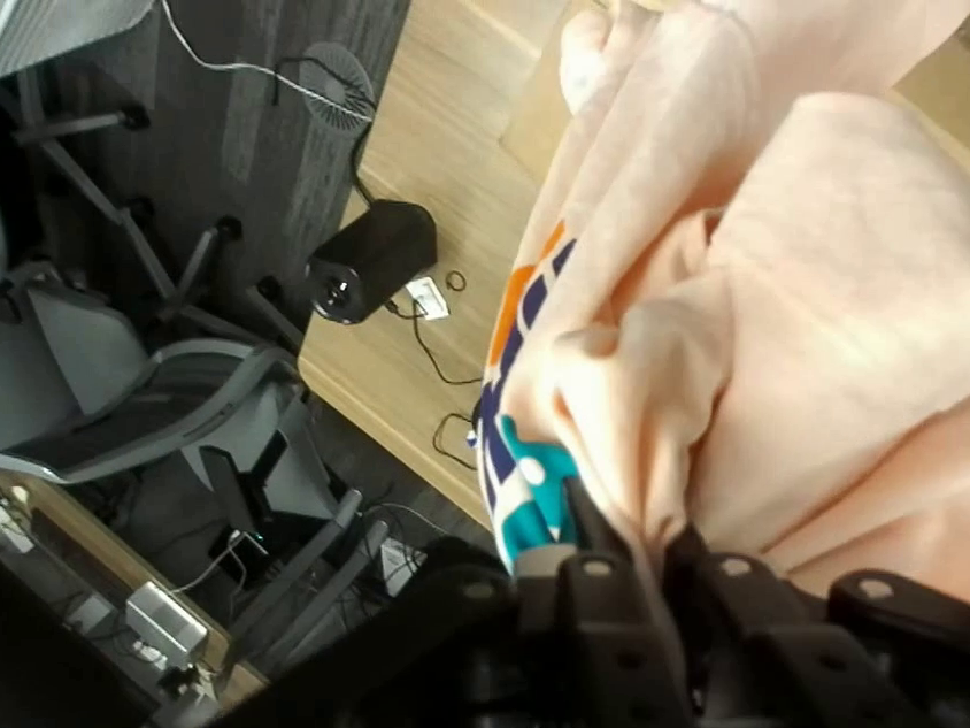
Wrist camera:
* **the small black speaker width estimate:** 10.6 cm
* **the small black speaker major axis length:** 19.9 cm
